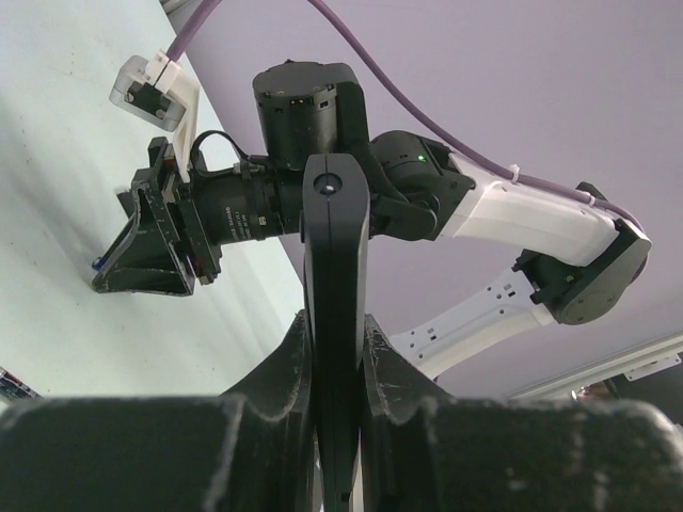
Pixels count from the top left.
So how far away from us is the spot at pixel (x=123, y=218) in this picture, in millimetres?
406 mm

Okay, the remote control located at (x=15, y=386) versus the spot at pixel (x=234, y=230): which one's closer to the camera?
the remote control located at (x=15, y=386)

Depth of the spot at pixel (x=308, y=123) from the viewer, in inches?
10.4 in

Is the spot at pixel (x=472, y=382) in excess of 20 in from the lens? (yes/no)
yes

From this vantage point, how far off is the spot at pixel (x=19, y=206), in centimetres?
30.3 cm

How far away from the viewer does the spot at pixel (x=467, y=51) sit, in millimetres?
735 mm

